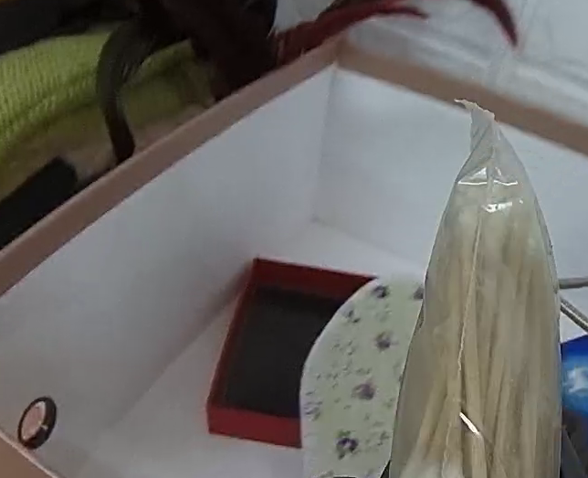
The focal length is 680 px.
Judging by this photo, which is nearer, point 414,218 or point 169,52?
point 169,52

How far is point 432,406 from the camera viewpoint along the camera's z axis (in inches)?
4.28

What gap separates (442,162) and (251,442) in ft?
0.56

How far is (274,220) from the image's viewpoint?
364 millimetres

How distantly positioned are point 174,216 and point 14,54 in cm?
11.9

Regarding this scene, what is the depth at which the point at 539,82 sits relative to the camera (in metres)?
0.37

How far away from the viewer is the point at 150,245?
26.9cm

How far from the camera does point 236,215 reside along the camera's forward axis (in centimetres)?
32.5

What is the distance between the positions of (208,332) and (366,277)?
0.09 metres

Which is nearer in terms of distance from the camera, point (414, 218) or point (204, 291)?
point (204, 291)

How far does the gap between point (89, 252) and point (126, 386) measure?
7.9 cm

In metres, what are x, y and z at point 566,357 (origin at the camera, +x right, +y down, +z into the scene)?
(0.132, 0.058, 0.312)

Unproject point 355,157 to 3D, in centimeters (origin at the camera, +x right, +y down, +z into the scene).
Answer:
(3.3, -4.5, 37.3)

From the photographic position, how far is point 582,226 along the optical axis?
320 mm

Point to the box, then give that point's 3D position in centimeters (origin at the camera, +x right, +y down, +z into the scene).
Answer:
(103,310), at (-7.4, 2.6, 25.6)

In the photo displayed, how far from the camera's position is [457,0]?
365mm

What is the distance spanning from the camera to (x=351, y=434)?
272 millimetres

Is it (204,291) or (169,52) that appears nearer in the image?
(169,52)
